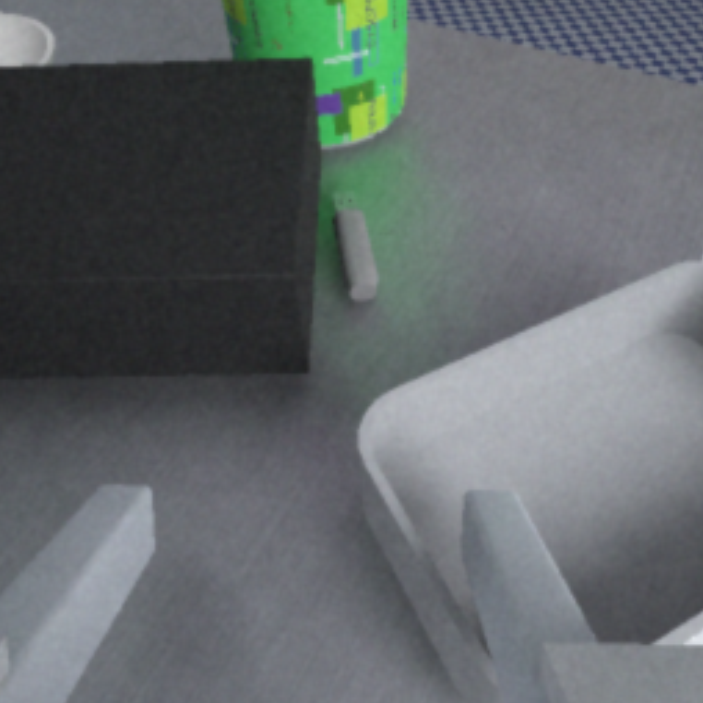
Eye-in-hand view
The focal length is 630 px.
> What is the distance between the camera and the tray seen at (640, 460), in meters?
Around 0.174 m.
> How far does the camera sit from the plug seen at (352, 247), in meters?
The depth is 0.218 m.
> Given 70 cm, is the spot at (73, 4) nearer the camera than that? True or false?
true
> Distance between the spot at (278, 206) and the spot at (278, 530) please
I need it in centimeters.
Around 9.0 cm.
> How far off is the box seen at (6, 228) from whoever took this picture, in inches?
About 7.1 in.
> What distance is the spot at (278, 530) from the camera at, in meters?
It's about 0.170 m away.
